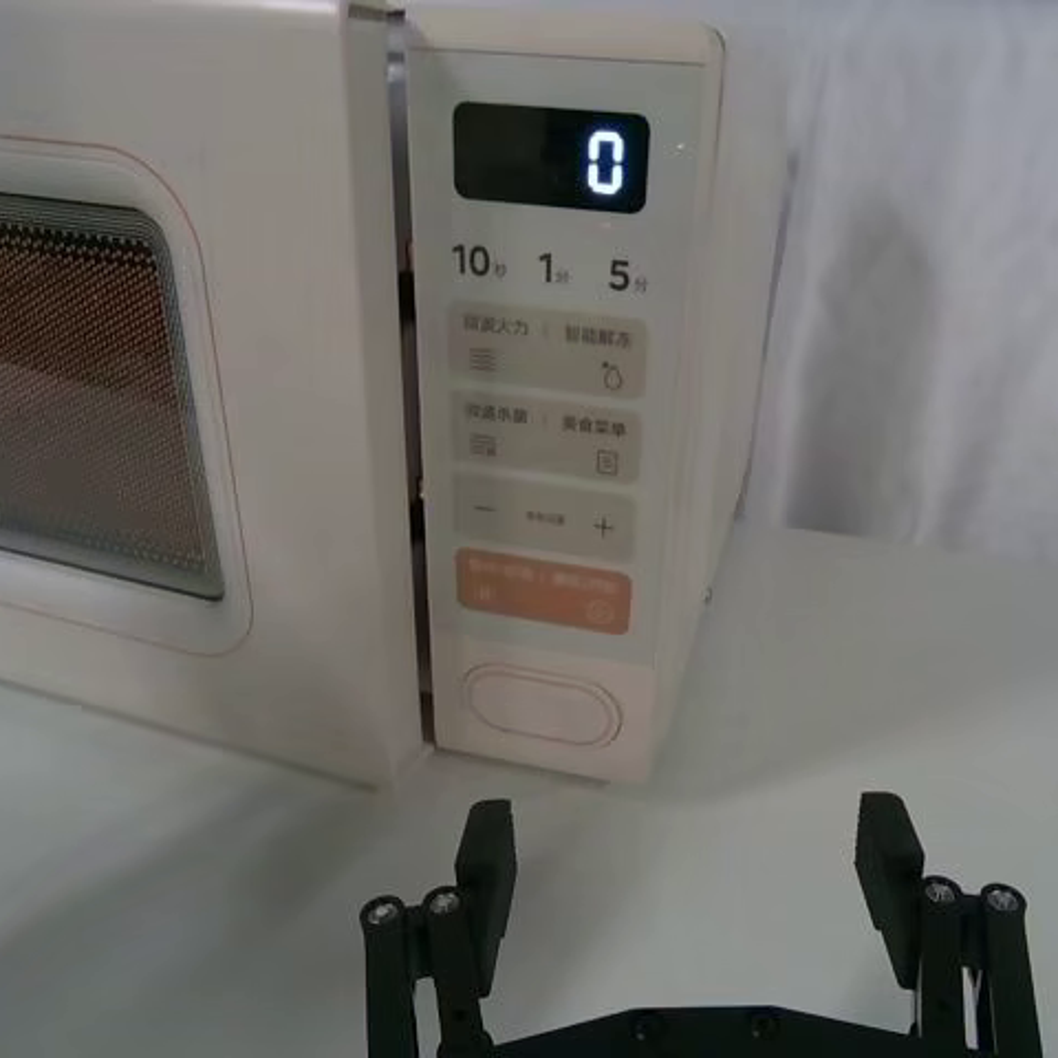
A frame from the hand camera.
(1) longest dimension the oval button at (543,704)
1: 6 cm 2: 10 cm
Solution: 1
(2) Any idea how far the control panel at (547,397) is from the oval button at (543,704)?
1: 34 cm 2: 23 cm 3: 16 cm 4: 11 cm
Solution: 4
